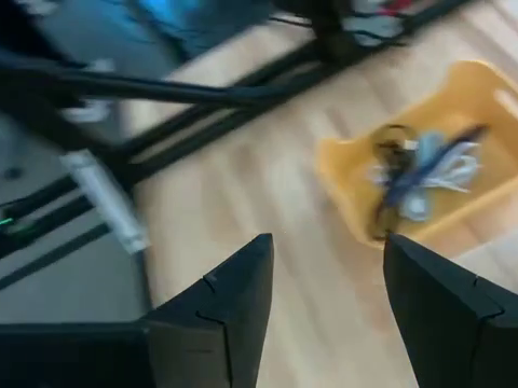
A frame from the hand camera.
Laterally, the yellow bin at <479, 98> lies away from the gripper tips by 18.4 centimetres to the right.
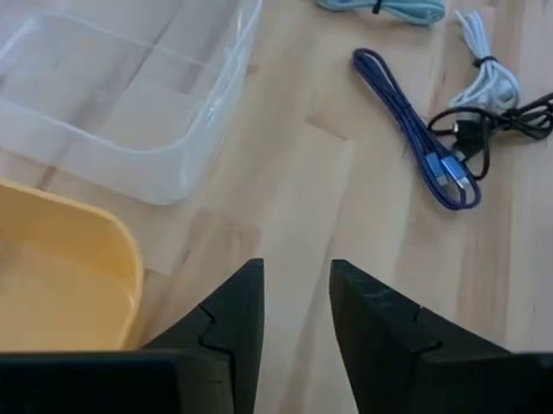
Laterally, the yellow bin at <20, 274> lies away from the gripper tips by 15.7 centimetres to the left.
